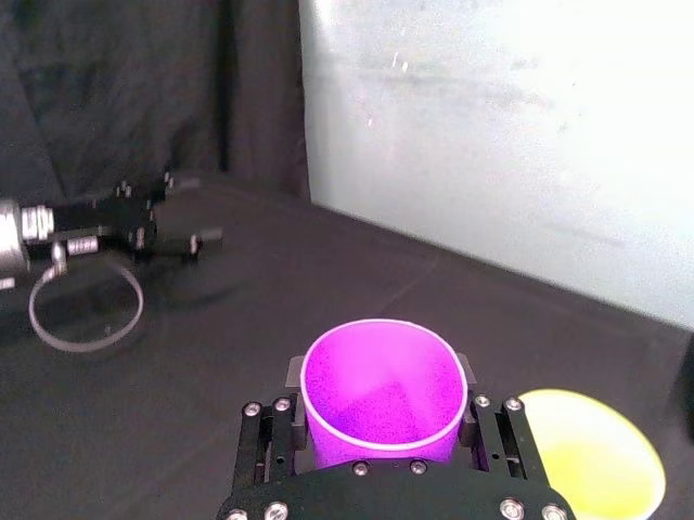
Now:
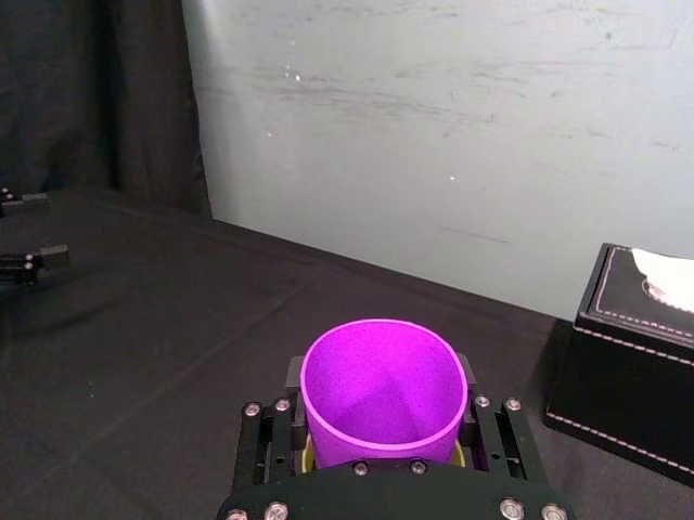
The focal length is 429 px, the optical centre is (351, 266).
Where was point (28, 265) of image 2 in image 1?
[193, 249]
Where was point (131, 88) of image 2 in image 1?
[245, 77]
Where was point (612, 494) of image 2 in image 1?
out of view
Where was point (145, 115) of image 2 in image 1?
[256, 102]
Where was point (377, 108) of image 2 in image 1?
[488, 99]
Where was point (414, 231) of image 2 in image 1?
[515, 225]
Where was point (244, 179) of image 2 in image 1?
[340, 165]
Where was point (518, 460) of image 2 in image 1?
on the gripper
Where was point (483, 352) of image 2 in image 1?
[612, 360]
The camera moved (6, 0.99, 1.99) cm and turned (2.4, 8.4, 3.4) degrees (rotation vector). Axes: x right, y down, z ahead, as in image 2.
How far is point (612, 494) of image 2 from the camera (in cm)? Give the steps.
In image 1: out of view, so can't triangulate
Depth by eye ≈ 25.3 cm
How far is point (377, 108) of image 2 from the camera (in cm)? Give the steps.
In image 1: (488, 99)
Lens distortion: small
Corrected for the turn = (488, 99) rotated by (-2.4, -8.4, -3.4) degrees = (411, 119)
Disparity in x = 411 − 377 = 34 px
Pixels from centre = 411 − 351 = 60 px
Depth = (focal length × move right − pixels from centre × move ahead) / disparity = (429 × 6 − 60 × 1.99) / 34 = (2574 − 119.4) / 34 = 2454.6 / 34 = 72.2 cm
